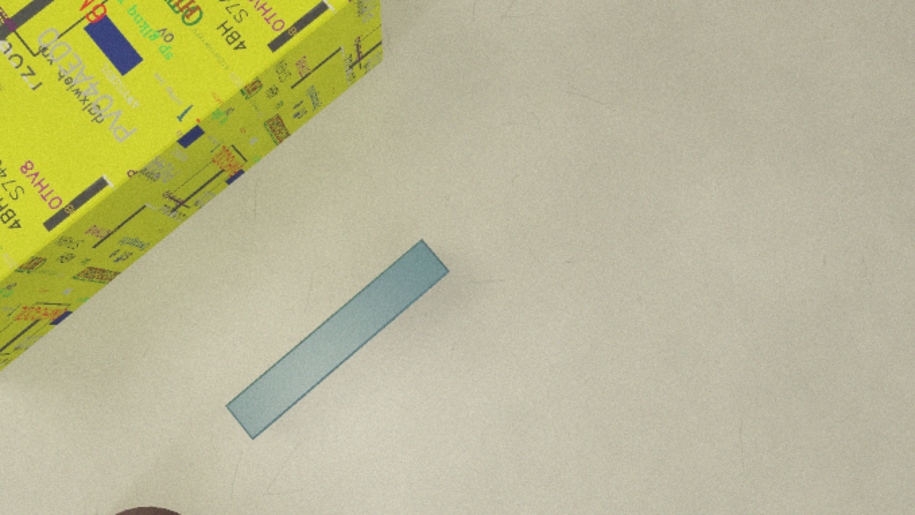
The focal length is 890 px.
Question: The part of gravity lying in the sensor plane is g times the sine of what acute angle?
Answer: 6 degrees

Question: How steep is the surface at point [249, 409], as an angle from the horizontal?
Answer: 0 degrees

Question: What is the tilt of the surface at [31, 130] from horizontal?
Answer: 0 degrees

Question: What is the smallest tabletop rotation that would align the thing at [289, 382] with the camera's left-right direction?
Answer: 41 degrees

